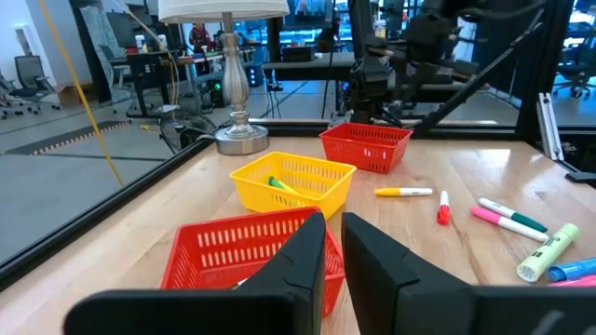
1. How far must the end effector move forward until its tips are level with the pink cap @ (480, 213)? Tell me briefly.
0.260 m more.
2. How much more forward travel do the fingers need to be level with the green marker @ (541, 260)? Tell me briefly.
Estimated 0.161 m.
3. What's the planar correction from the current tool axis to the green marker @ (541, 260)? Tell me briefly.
About 0.237 m right and 0.136 m down.
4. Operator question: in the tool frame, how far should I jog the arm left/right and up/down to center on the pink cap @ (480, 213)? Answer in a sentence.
Go 0.230 m right and 0.135 m down.
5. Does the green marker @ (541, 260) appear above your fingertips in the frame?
No.
